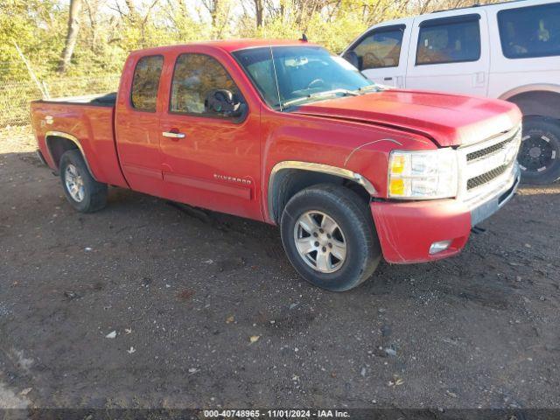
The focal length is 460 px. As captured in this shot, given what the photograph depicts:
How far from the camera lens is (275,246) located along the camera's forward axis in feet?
14.5

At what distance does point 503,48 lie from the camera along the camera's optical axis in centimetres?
551

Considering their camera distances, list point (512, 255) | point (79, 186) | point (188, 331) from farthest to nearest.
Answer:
point (79, 186)
point (512, 255)
point (188, 331)

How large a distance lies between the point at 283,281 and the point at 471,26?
167 inches

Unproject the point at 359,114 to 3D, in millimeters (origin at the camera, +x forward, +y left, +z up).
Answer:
(3271, -565, 684)

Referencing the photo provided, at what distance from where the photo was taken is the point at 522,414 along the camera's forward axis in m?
2.34

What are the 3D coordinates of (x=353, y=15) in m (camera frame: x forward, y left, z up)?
(18.75, -3.03, 7.97)

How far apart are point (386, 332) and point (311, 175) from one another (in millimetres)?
1281

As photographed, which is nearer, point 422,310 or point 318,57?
point 422,310

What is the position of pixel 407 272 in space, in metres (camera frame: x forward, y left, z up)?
(3.78, -1.05, -0.52)

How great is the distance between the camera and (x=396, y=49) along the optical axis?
6.42m

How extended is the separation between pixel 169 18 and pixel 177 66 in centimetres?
1171

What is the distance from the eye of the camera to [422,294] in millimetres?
3443

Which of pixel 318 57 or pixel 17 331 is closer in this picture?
pixel 17 331

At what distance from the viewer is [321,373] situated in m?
2.72

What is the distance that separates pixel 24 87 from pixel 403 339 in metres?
12.1

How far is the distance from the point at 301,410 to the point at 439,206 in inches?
59.3

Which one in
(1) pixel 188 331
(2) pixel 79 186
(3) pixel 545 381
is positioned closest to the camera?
(3) pixel 545 381

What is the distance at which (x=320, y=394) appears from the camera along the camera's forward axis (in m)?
2.56

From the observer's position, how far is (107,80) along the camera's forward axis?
12773 millimetres

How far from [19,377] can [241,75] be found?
265 cm

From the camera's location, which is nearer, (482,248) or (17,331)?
(17,331)

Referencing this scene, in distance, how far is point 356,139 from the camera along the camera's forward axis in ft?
9.95
